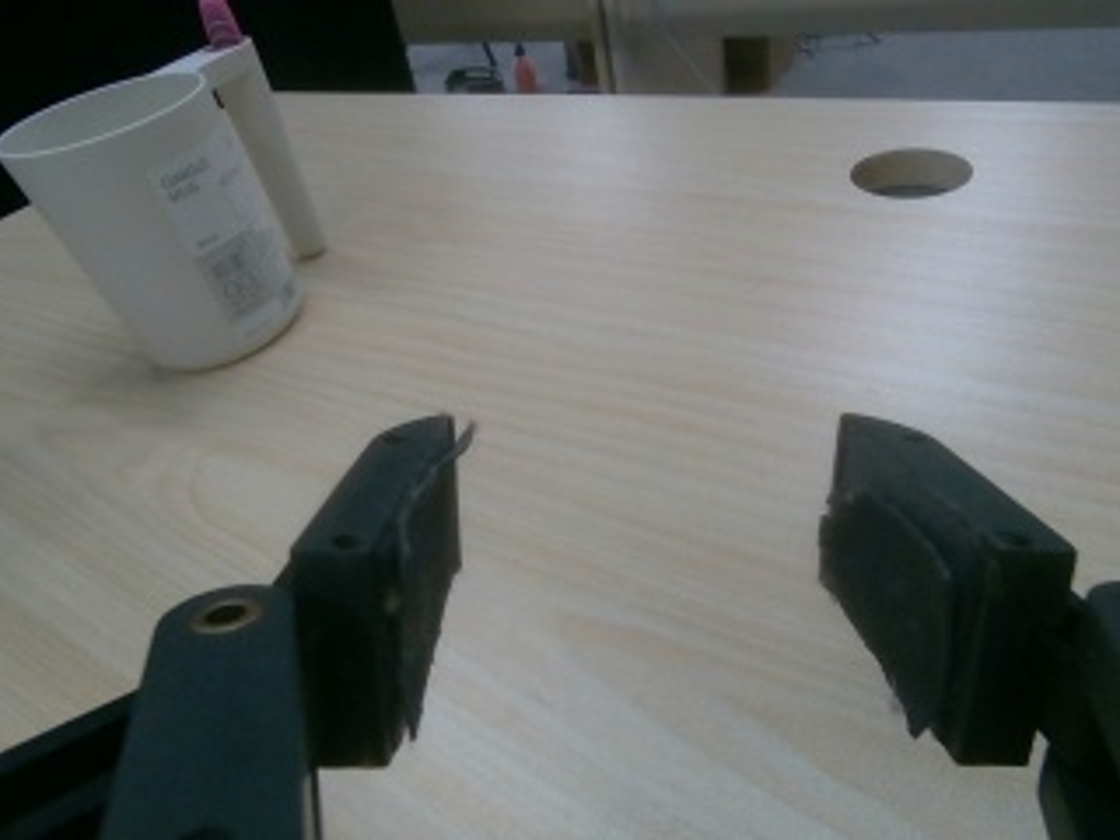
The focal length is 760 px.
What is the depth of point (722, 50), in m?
2.096
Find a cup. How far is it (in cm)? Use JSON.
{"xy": [127, 162], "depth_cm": 25.5}
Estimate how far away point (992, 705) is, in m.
0.072
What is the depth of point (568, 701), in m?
0.177
